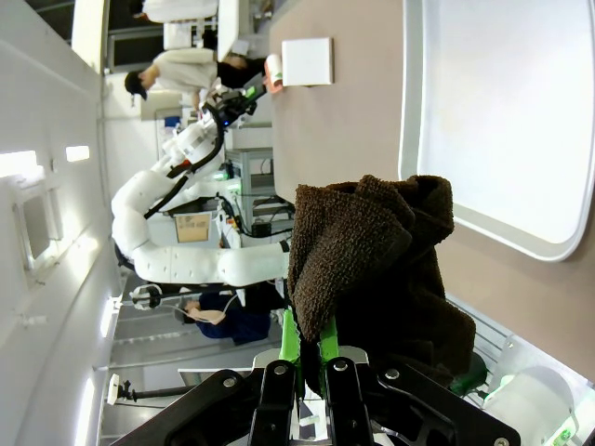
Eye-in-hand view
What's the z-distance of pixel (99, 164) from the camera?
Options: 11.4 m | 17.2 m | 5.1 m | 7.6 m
5.1 m

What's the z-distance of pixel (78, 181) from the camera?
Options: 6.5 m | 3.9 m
3.9 m

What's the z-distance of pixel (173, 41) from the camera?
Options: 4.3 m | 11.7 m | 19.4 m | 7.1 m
4.3 m

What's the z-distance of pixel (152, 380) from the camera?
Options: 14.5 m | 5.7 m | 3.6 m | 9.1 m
3.6 m

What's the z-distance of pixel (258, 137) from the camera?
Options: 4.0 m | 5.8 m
4.0 m

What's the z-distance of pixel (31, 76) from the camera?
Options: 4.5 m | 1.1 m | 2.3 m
2.3 m

